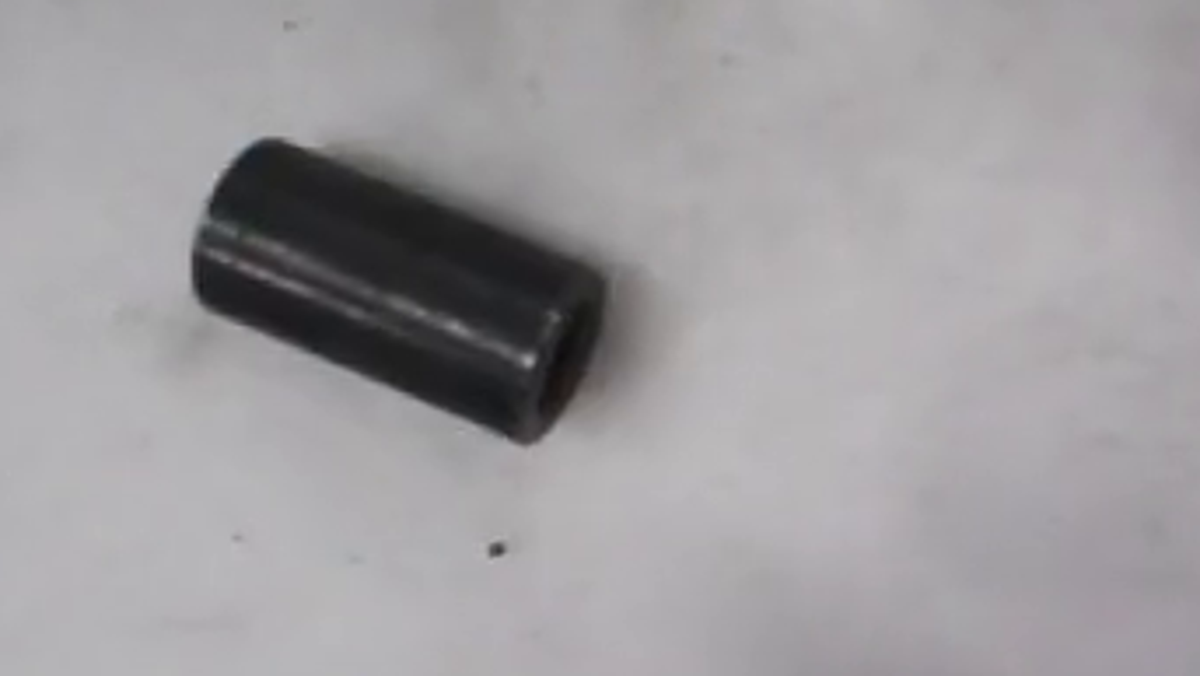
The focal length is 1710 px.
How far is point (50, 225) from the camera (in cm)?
17.5
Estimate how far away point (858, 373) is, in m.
0.16
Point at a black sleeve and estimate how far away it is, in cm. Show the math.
Position in the image: (397, 288)
Edge pixels: (207, 201), (589, 367)
Span in pixels = √((589 - 207)² + (367 - 201)²) = 417 px
Real span ≈ 3.7 cm
Depth = focal length · real span / span in pixels = 1710 · 3.7 / 417 = 15.2 cm
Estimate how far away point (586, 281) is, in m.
0.15
